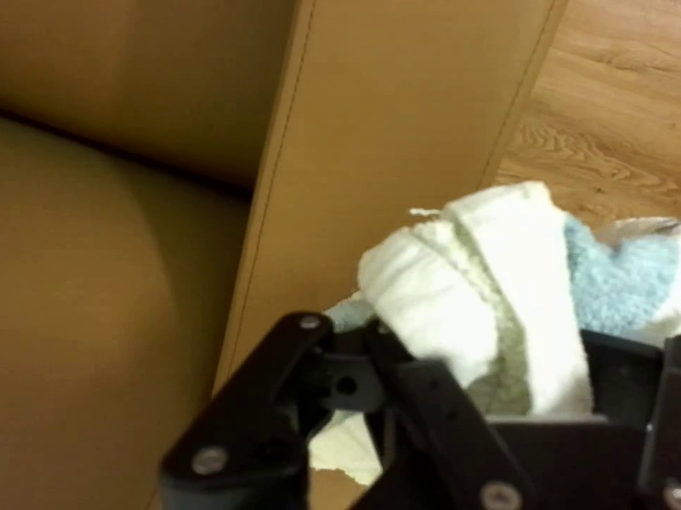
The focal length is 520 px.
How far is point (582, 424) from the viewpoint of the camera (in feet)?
0.31

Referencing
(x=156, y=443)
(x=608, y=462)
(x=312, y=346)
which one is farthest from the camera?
(x=156, y=443)

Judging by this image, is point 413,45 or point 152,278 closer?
point 413,45

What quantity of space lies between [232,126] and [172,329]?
0.22m

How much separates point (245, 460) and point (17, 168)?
0.49 metres

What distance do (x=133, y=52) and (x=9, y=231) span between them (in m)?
0.19

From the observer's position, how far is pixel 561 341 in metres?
0.12

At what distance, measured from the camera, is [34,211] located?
16.69 inches

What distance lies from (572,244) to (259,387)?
86 mm

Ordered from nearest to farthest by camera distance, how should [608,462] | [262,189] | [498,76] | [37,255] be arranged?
[608,462]
[498,76]
[262,189]
[37,255]

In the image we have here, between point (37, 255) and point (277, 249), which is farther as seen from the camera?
point (37, 255)

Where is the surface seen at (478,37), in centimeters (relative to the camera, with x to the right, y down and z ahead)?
(5.4, -8.5, 20.0)

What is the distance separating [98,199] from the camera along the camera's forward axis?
1.534ft

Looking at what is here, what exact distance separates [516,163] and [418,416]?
86.6 cm

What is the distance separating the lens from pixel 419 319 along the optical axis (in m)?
0.12

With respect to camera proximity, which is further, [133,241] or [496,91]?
[133,241]

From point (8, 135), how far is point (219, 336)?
1.147 ft

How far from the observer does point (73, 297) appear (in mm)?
354

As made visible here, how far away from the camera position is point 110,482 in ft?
0.90

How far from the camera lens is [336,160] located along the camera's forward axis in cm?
22.9

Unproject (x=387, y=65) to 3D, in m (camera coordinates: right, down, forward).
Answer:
(0.019, -0.077, 0.210)

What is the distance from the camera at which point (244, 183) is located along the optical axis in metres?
0.55

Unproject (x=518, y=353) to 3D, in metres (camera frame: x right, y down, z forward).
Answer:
(0.041, 0.023, 0.118)
